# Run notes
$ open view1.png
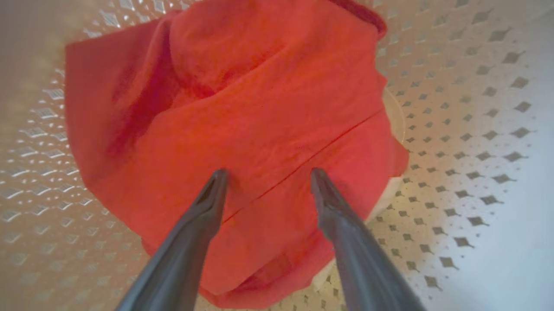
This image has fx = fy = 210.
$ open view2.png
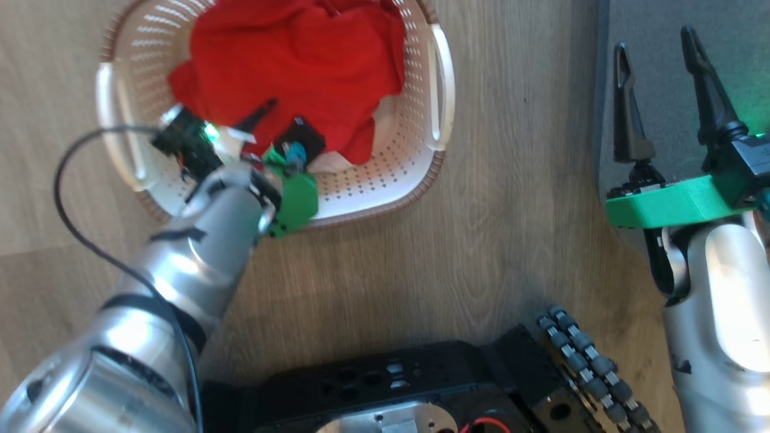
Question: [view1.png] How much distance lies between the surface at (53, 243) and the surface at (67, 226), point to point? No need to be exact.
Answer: Looks like 13 millimeters.

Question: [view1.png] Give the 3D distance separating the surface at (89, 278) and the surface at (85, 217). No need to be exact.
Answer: Just about 45 millimeters.

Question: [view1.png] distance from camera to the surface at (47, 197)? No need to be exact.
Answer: That's 132 millimeters.

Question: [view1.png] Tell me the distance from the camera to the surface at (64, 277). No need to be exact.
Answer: It's about 135 millimeters away.

